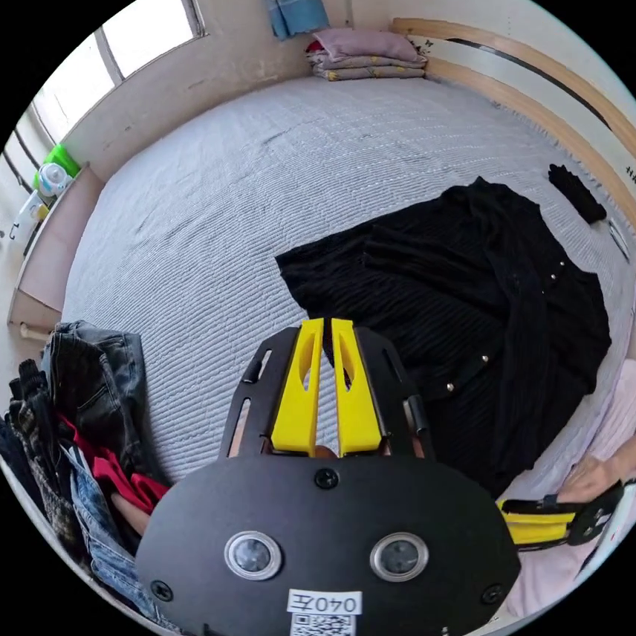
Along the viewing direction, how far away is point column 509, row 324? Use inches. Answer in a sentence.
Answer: The camera is 7.3 inches from point column 509, row 324.
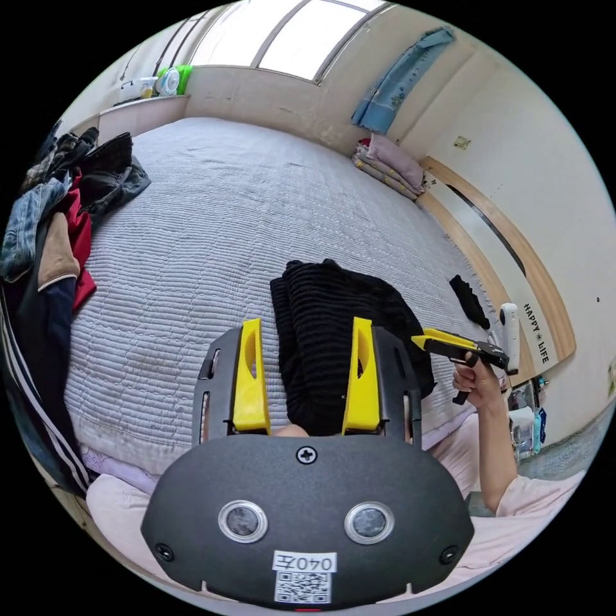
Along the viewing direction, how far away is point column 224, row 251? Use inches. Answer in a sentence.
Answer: The camera is 10.2 inches from point column 224, row 251.
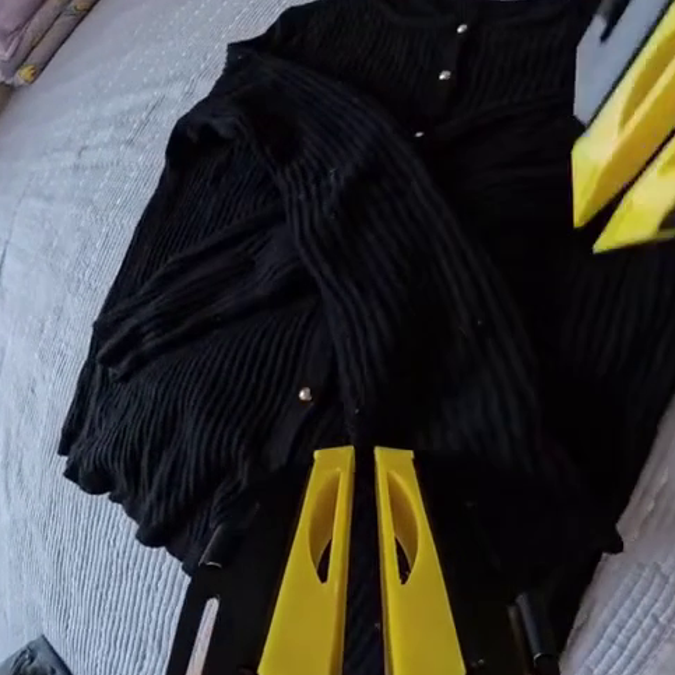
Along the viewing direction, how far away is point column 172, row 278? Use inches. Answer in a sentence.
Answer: The camera is 11.0 inches from point column 172, row 278.
